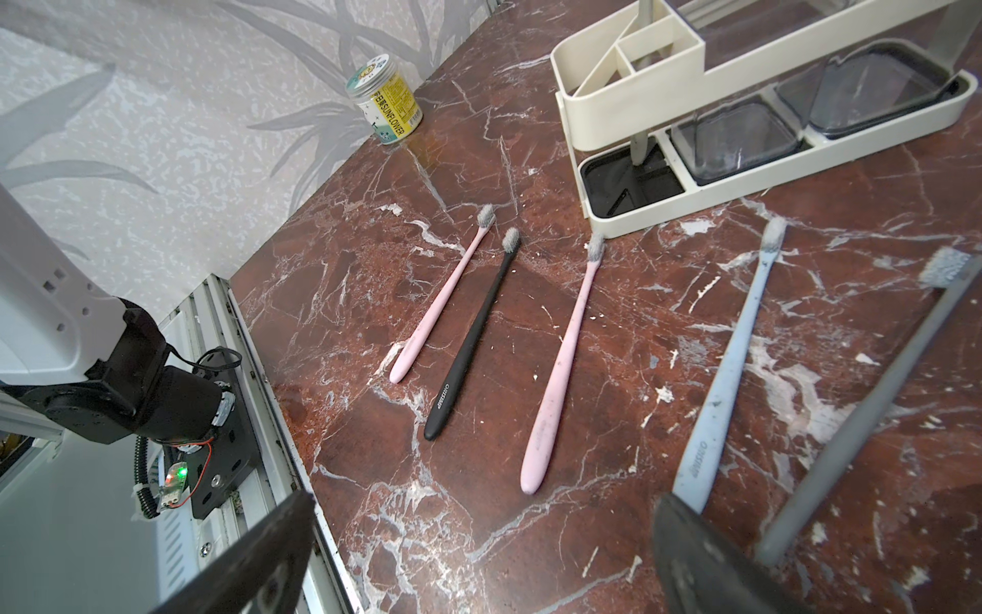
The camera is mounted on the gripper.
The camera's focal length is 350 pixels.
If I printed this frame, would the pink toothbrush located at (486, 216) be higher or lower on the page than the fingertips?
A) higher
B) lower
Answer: A) higher
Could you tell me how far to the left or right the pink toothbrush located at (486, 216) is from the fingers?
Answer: Right: 0.4 centimetres
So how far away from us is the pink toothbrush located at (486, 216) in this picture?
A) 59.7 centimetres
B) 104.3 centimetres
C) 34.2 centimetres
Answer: C) 34.2 centimetres
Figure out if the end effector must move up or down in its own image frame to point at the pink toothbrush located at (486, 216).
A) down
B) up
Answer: B) up
